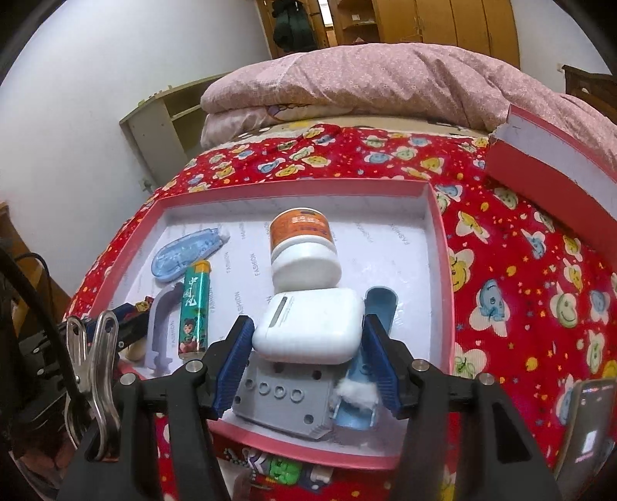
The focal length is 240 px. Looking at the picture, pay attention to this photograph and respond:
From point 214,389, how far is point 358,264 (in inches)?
4.80

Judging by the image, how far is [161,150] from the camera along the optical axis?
1052 mm

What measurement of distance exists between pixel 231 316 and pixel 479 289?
0.557 ft

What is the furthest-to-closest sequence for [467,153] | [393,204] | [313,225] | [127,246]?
[467,153] > [127,246] > [393,204] > [313,225]

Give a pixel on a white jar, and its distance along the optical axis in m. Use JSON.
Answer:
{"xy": [304, 246], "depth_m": 0.127}

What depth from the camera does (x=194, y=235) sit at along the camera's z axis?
0.202 meters

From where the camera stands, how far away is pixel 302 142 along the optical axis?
0.356m

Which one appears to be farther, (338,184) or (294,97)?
(294,97)

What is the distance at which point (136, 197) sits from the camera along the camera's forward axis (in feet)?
3.727

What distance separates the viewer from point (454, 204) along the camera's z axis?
17.7cm

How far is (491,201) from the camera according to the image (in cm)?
18.3

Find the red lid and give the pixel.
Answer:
(547, 173)

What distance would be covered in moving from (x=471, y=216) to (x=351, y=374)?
0.554 ft

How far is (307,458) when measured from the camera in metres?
0.072

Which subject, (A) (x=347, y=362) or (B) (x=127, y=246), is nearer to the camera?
(A) (x=347, y=362)

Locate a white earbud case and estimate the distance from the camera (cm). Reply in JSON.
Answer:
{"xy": [312, 308], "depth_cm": 11.1}

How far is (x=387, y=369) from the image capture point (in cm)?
7.7

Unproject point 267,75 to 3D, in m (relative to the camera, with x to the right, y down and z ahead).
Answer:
(-0.117, -0.512, 0.510)

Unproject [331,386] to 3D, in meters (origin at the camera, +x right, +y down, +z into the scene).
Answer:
(0.011, 0.061, 0.101)

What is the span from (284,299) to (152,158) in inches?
58.62

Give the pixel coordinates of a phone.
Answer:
(590, 416)
